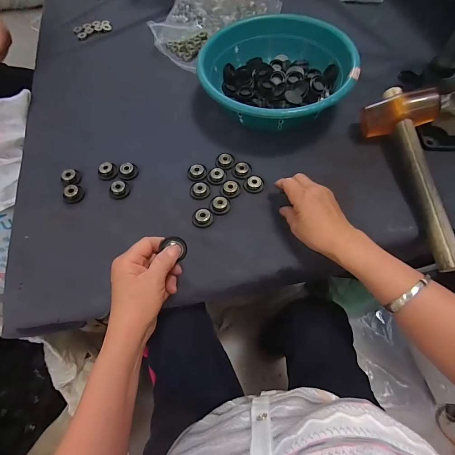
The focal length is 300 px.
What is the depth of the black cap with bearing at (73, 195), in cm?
47.2
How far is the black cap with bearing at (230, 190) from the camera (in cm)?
47.0
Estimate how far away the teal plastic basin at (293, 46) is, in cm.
53.5
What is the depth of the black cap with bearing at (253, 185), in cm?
47.4
